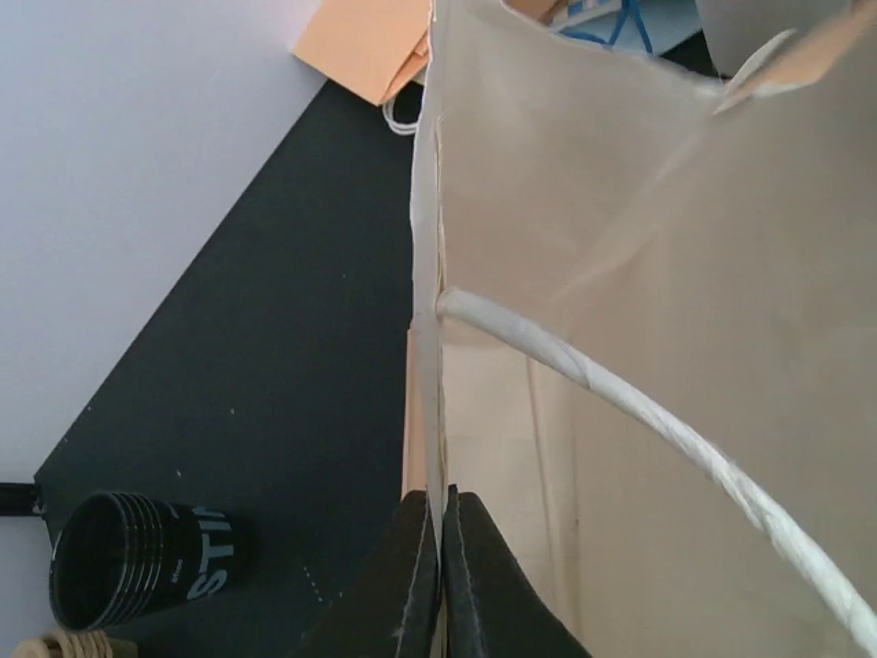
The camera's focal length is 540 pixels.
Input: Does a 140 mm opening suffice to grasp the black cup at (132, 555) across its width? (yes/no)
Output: Yes.
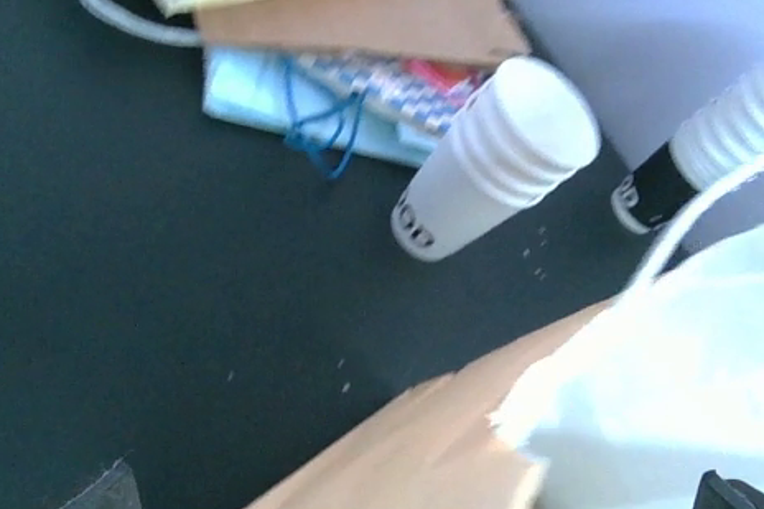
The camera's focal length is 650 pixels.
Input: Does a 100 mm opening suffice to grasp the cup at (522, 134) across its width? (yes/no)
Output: Yes.
